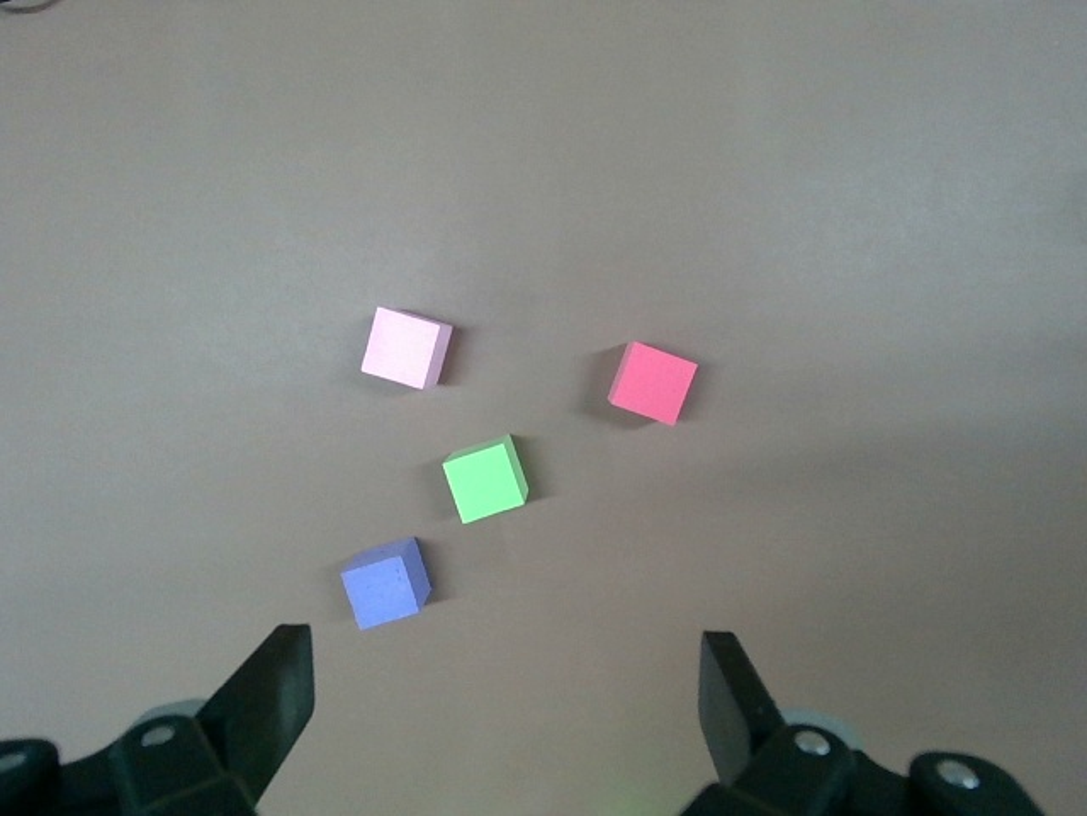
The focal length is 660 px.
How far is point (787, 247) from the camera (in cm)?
63.2
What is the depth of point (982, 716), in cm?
68.5
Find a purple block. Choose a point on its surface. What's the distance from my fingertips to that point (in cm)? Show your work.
Where the fingertips would meet: at (507, 664), depth ≈ 16.4 cm
Purple block: at (386, 585), depth ≈ 62.0 cm
Ahead = object depth - fingertip depth = 62.0 - 16.4 = 45.6 cm
Right of the fingertips ≈ -14.3 cm
Down from the fingertips ≈ 9.8 cm
Total distance = √(ahead² + right² + down²) = √(45.6² + (-14.3)² + 9.8²) = 48.8 cm
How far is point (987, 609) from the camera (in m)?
0.672
